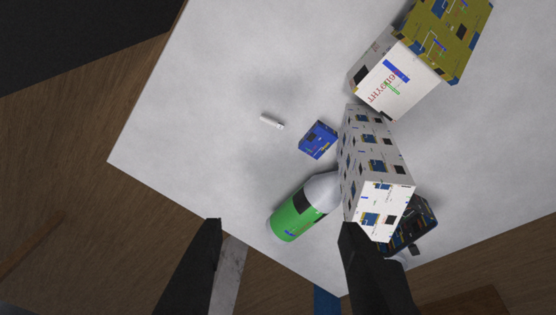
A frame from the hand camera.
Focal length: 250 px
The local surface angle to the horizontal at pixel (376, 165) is 90 degrees.
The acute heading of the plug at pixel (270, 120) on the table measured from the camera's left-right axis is 23 degrees.
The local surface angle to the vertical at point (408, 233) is 0 degrees.
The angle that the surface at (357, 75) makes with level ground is 90 degrees.
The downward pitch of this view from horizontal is 54 degrees.
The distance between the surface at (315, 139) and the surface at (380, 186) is 17.8 cm.
